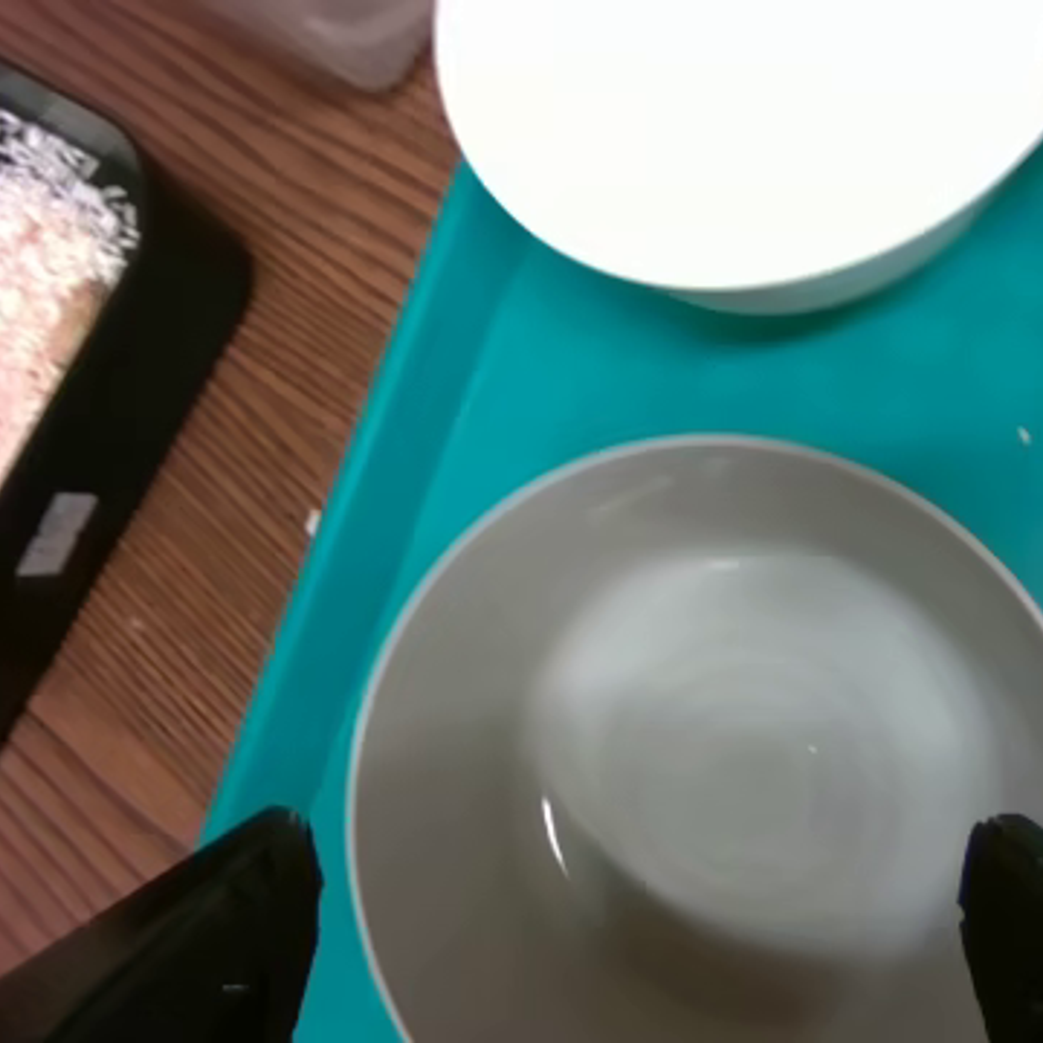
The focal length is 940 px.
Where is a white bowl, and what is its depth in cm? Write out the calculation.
Pixel: (746, 149)
Edges: (467, 156), (1021, 156)
Size in the image = 1021 - 467 = 554 px
Real size ≈ 9.4 cm
Distance = focal length × real size / size in the image = 940 × 9.4 / 554 = 15.9 cm
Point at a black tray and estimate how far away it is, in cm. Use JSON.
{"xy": [97, 479], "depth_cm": 22.3}
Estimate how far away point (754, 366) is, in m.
0.20
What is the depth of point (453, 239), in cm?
21.0
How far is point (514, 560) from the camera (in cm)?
16.6
